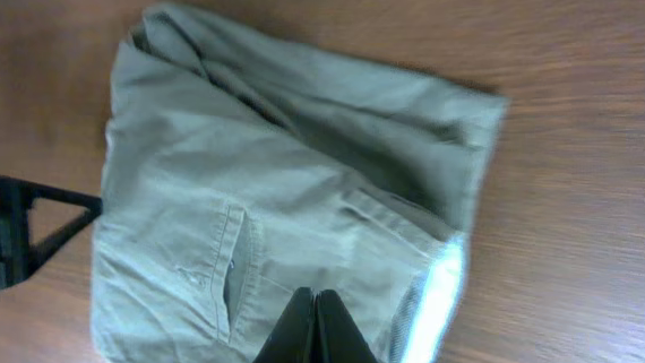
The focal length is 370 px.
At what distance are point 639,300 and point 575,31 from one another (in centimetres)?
14.6

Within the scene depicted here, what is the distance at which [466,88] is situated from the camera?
21.8 centimetres

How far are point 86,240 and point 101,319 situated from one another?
3.91 inches

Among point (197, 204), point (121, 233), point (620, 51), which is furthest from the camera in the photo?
point (121, 233)

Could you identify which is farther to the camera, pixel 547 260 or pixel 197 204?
pixel 197 204

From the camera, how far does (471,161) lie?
21.7 centimetres

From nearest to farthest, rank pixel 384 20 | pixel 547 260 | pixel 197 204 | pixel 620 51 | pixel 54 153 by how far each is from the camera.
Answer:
pixel 620 51
pixel 547 260
pixel 384 20
pixel 197 204
pixel 54 153

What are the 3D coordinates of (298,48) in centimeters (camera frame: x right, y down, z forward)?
(-1.7, -9.5, 25.7)

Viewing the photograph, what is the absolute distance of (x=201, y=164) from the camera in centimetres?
26.4

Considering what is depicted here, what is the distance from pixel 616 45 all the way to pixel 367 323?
0.209 m

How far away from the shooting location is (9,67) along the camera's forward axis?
0.407 meters

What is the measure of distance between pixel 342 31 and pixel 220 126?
4.24 inches

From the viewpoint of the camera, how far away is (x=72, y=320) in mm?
405

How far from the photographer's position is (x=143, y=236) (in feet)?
0.962

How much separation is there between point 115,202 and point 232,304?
12.7 cm

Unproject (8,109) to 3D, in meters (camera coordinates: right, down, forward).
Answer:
(-0.368, -0.085, 0.416)

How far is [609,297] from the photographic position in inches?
7.93

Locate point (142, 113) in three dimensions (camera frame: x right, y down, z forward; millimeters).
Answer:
(-142, -53, 283)

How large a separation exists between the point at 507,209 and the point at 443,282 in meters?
0.057

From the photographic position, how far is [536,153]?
207mm

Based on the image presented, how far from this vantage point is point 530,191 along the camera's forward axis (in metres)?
0.211

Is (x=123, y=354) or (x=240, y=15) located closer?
(x=240, y=15)
